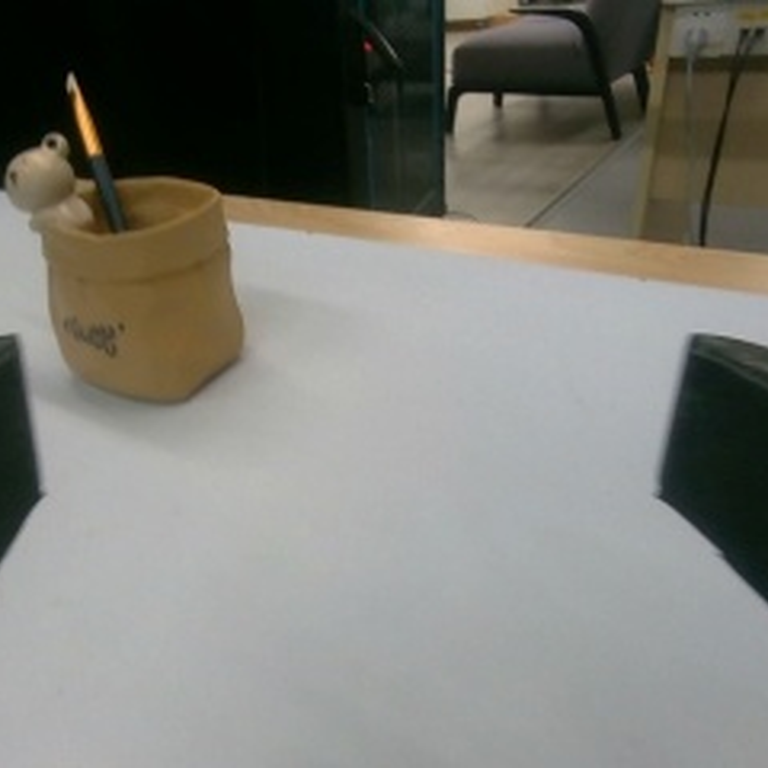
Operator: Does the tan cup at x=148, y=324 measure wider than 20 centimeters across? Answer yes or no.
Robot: no
